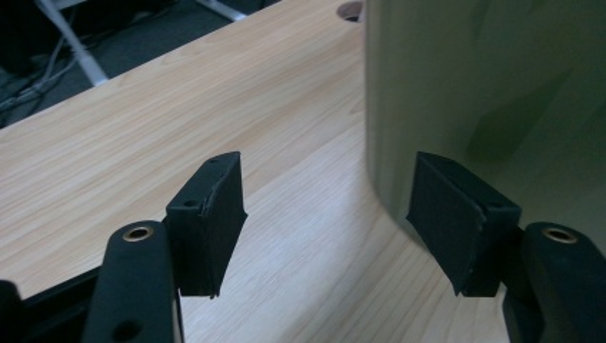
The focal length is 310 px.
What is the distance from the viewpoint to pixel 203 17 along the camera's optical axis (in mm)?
1741

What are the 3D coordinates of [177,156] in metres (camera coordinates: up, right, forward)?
(0.010, -0.081, 0.203)

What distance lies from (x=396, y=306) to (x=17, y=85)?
1.963 metres

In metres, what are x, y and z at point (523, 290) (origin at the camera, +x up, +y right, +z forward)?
(-0.026, 0.049, 0.067)

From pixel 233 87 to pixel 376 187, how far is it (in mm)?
142

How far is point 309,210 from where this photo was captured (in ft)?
0.559

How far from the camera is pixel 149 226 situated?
0.072 metres

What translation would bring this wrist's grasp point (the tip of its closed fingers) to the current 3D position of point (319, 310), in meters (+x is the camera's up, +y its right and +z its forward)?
(-0.056, -0.003, 0.025)

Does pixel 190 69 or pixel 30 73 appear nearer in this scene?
pixel 190 69

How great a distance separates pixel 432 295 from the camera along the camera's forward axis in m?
0.139

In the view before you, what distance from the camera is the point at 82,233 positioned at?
0.171 m

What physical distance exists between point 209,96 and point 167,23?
181.1 centimetres

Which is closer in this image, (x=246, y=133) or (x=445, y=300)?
(x=445, y=300)

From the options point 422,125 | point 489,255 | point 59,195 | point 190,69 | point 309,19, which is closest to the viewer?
point 489,255

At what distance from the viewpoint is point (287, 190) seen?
17.9 centimetres

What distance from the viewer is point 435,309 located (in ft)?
0.442

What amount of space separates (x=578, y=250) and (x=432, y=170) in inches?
1.51

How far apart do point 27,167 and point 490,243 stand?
26.5cm

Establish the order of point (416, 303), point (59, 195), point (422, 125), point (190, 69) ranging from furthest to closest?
point (190, 69) → point (59, 195) → point (416, 303) → point (422, 125)

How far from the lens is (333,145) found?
199 millimetres

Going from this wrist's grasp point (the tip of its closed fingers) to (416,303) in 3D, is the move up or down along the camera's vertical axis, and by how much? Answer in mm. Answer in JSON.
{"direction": "down", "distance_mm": 52}

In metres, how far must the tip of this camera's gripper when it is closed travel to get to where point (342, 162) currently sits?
0.080

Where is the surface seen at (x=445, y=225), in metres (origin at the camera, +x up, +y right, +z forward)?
(-0.015, 0.040, 0.087)

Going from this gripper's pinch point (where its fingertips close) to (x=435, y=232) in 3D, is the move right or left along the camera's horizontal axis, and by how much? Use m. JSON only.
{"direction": "right", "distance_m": 0.029}

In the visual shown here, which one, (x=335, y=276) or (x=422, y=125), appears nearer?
(x=422, y=125)

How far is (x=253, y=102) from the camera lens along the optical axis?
0.233 metres

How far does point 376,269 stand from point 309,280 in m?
0.033
